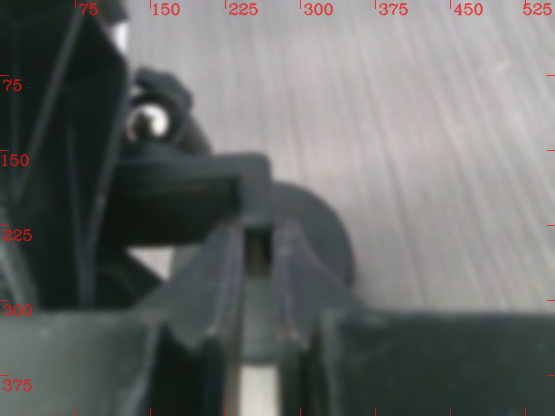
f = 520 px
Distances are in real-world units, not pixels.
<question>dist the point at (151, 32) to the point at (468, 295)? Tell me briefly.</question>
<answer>Straight line: 393 millimeters.</answer>
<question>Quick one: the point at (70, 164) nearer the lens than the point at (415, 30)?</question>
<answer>Yes</answer>
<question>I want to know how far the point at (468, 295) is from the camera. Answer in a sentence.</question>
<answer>I'd estimate 341 millimeters.</answer>
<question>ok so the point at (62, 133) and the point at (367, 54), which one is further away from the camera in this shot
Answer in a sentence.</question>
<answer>That's the point at (367, 54).</answer>
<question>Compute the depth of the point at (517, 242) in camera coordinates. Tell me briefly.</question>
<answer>Estimated at 346 millimeters.</answer>
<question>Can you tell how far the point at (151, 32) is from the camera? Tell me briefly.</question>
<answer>Roughly 521 millimeters.</answer>
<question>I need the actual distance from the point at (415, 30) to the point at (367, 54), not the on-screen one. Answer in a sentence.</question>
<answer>I get 46 millimeters.</answer>
